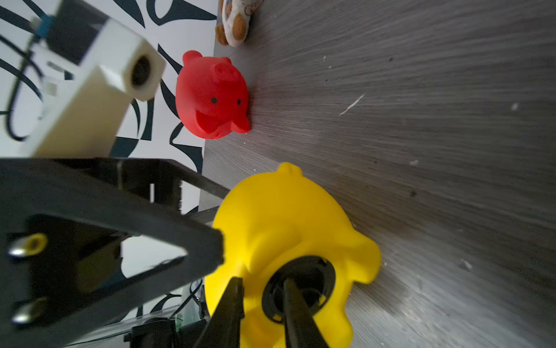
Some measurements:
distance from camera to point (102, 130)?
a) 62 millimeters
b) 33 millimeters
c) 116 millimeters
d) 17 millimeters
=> c)
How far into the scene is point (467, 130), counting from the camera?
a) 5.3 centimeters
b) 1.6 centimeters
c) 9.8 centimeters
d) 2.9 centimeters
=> c)
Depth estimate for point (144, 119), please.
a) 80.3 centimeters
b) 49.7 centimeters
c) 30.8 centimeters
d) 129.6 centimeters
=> b)
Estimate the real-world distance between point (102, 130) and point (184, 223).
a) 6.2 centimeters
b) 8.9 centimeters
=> b)
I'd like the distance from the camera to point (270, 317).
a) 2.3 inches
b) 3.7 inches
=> b)
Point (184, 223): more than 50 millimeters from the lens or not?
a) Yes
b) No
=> a)
